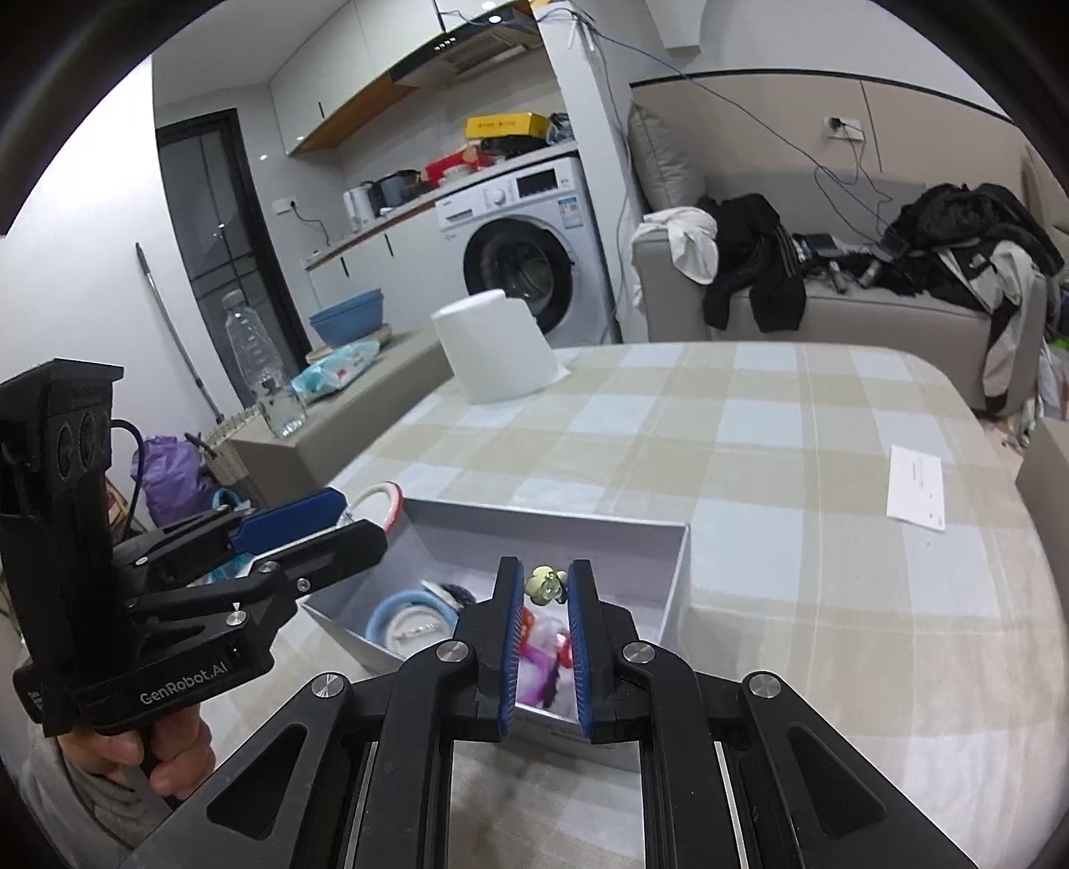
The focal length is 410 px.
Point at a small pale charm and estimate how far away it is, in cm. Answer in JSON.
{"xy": [545, 583], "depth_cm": 12.9}
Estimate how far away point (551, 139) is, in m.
1.127
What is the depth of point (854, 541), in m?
0.200
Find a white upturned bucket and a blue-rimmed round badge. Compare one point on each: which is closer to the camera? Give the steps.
White upturned bucket: pixel (495, 351), depth ≈ 46.9 cm
Blue-rimmed round badge: pixel (401, 619), depth ≈ 21.7 cm
Comparison: 21.7 < 46.9
Closer to the camera: blue-rimmed round badge
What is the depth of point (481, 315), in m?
0.451
